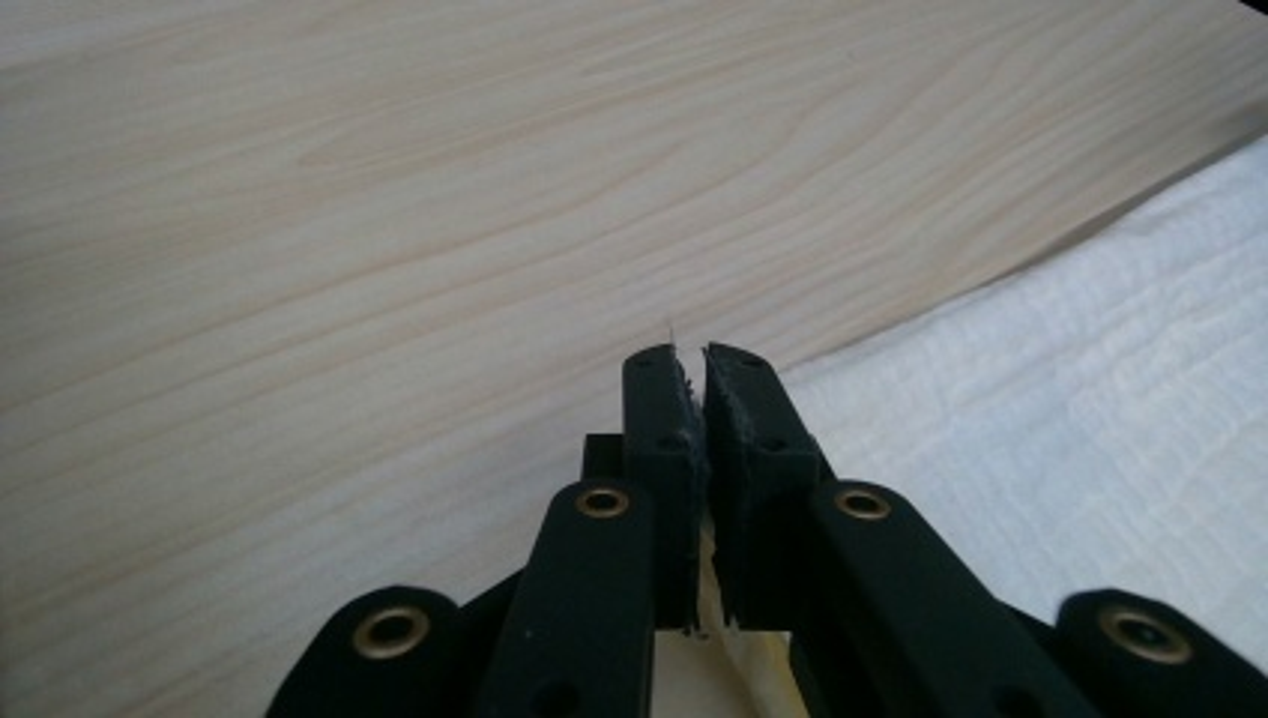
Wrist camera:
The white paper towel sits 17 centimetres from the camera.
